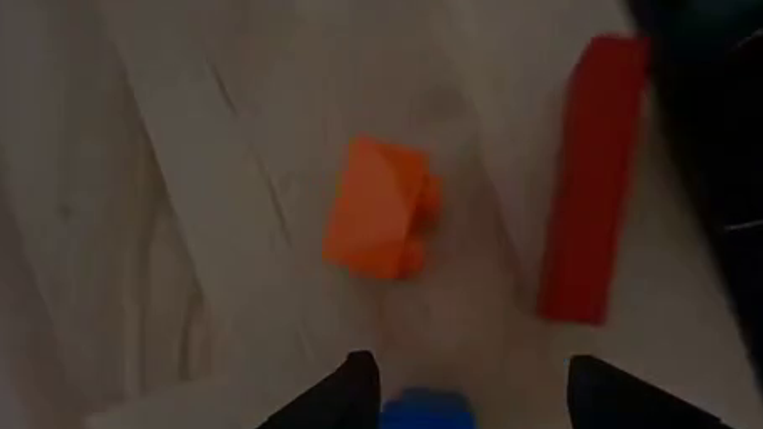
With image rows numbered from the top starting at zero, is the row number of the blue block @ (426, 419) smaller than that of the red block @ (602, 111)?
No.
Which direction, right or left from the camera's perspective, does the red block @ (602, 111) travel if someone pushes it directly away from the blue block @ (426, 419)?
Right.
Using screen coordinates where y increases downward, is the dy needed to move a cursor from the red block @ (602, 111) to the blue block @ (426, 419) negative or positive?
Positive.
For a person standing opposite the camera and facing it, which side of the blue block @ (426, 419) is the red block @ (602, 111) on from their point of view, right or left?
Left.
